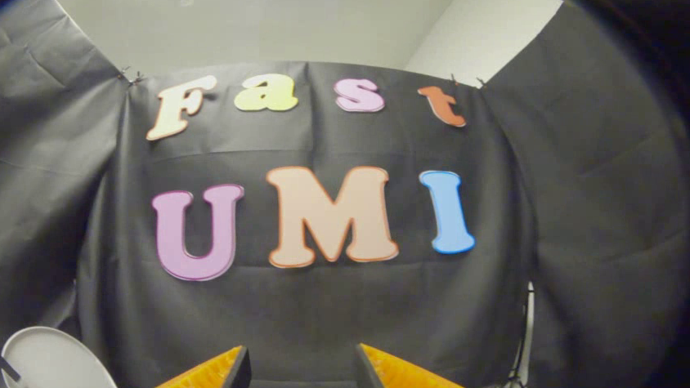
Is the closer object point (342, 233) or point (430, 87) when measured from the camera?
point (342, 233)

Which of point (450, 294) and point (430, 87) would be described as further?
point (430, 87)

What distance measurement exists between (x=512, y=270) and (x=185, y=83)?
1583mm

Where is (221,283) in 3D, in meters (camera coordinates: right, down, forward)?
(-0.324, 0.265, 0.601)

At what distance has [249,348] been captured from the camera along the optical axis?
0.531 m

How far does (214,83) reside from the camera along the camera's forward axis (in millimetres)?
935

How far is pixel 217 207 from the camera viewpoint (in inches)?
27.24

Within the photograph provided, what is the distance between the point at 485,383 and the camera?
22.54 inches

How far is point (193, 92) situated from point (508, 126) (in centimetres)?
140.8

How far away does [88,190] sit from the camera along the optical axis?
1.918 feet

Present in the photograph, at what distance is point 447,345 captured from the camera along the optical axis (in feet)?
2.001

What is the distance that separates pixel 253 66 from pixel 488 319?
146.1 centimetres

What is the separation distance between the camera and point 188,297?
22.30 inches

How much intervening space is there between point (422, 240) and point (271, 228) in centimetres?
43.7

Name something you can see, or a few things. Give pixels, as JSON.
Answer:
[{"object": "thin cable", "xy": [523, 345]}, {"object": "white toilet lid", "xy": [53, 374]}]

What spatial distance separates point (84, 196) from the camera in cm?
56.3

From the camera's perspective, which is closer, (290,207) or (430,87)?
(290,207)

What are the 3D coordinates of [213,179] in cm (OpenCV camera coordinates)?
(-39.5, -6.2, 73.4)
